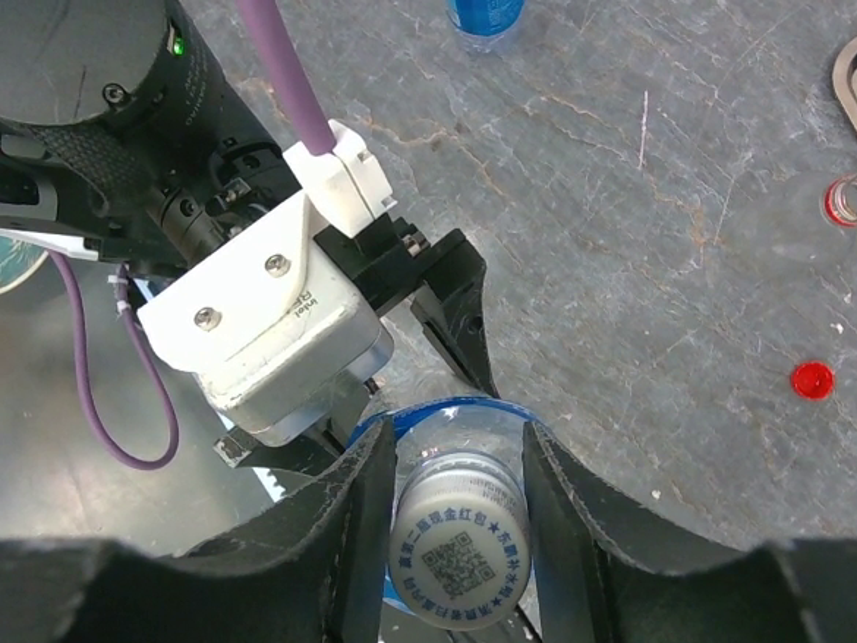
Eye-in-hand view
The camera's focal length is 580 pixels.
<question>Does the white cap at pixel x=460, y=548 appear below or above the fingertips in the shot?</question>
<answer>below</answer>
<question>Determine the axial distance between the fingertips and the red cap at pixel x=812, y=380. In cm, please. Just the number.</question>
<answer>20.3</answer>
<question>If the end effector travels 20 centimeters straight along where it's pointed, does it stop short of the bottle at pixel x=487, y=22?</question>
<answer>yes</answer>
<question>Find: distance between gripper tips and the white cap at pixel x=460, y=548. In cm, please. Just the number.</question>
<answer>4.1</answer>
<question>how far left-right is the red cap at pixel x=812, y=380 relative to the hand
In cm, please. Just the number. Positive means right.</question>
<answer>28.7</answer>
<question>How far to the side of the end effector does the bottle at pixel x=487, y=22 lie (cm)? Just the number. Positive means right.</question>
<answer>2.0</answer>
